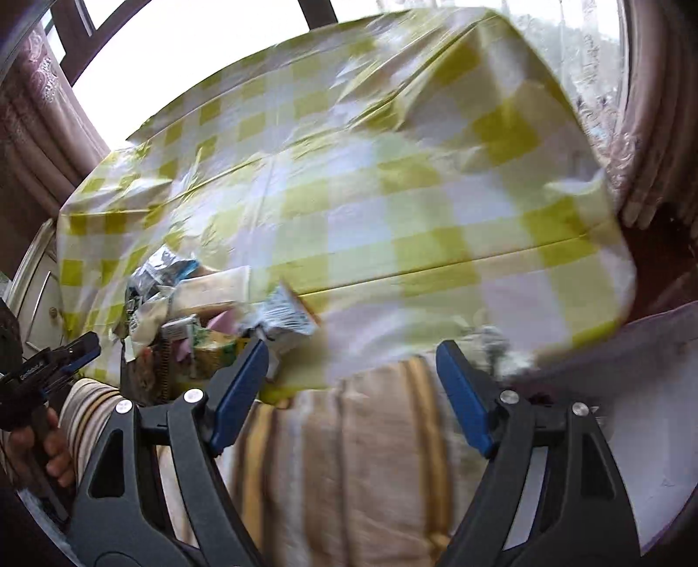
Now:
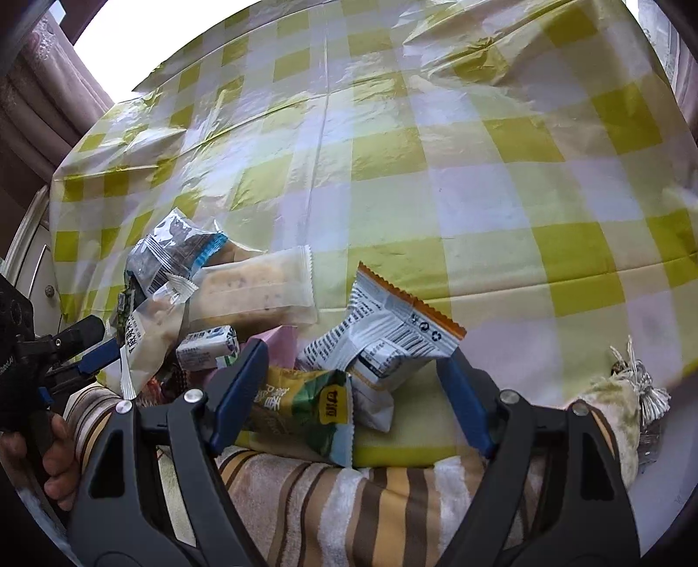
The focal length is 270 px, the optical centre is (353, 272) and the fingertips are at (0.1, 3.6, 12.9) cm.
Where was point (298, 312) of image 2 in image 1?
[237, 304]
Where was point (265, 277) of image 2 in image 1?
[220, 285]
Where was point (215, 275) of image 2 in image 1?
[189, 284]
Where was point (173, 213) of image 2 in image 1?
[163, 247]
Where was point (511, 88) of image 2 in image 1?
[408, 131]
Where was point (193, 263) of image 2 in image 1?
[176, 279]
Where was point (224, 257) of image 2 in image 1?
[196, 274]
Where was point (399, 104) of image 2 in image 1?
[322, 159]
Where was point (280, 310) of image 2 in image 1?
[227, 303]
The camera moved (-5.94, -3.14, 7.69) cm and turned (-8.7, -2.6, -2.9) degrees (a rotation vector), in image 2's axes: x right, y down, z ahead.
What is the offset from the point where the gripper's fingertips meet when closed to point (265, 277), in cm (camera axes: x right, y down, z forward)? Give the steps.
Match in image 1: (220, 285)
Lens distortion: small
With the camera's turn undone = (220, 285) rotated by (8.7, 2.6, 2.9) degrees = (235, 238)
Parallax in y = 238 - 277 = -39 px
Pixels from centre = 238 - 272 = -34 px
Depth = (focal length * move down - pixels from centre * move ahead) / parallax = (270 * (-3.14) - (-34) * 7.69) / (-39) = (-847.8 - (-261.46)) / (-39) = -586.34 / (-39) = 15.0 cm
Right of the camera ~ -5.1 cm
Down from the camera ~ 0.3 cm
From the fingertips = (right, down, depth) - fingertips = (-5.1, 0.3, 15.0) - (0.1, 3.6, 12.9) = (-5.2, -3.3, 2.1) cm
Would closing now pinch that exact spot? no
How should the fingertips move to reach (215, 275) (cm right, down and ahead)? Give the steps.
Match in image 1: (189, 284)
Lens distortion: large, but it mostly cancels out here
With the camera's turn undone = (189, 284) rotated by (8.7, 2.6, 2.9) degrees = (205, 235)
Parallax in y = 235 - 275 = -40 px
Pixels from centre = 235 - 272 = -37 px
Depth = (focal length * move down - pixels from centre * move ahead) / parallax = (270 * (-3.14) - (-37) * 7.69) / (-40) = (-847.8 - (-284.53)) / (-40) = -563.27 / (-40) = 14.1 cm
Right of the camera ~ -7.9 cm
Down from the camera ~ 0.2 cm
From the fingertips = (right, down, depth) - fingertips = (-7.9, 0.2, 14.1) - (0.1, 3.6, 12.9) = (-8.0, -3.4, 1.2) cm
Would closing now pinch that exact spot? no
